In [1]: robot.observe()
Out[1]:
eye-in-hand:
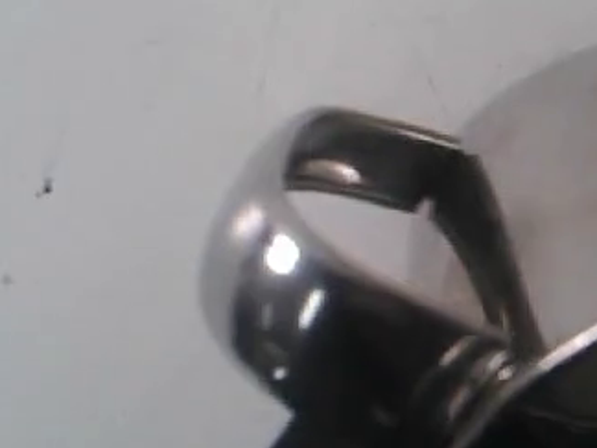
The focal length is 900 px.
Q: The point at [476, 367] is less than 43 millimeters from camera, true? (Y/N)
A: N
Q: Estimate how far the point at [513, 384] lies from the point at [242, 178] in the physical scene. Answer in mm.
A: Somewhere around 73 millimeters.
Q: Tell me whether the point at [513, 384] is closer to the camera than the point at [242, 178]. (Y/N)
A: Y
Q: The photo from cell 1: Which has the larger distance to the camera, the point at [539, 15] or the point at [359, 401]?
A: I think the point at [539, 15].
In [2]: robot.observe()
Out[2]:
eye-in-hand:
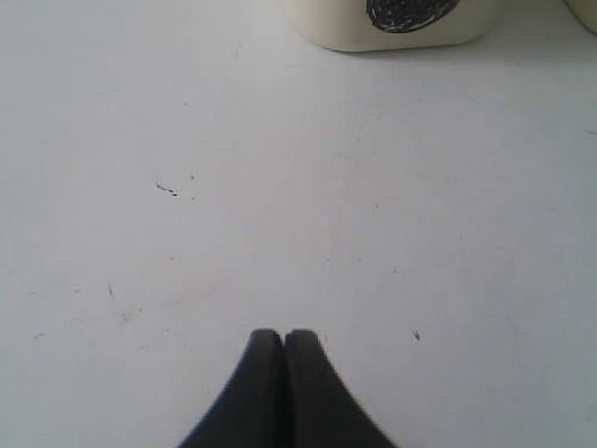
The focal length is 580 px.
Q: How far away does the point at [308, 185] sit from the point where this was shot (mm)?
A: Looks like 315 millimeters.
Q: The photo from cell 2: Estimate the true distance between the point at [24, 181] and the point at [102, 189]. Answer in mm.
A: They're about 41 millimeters apart.
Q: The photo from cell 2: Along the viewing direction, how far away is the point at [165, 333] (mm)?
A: It's roughly 242 millimeters from the lens.
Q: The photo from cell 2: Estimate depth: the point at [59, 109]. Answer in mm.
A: Looks like 342 millimeters.
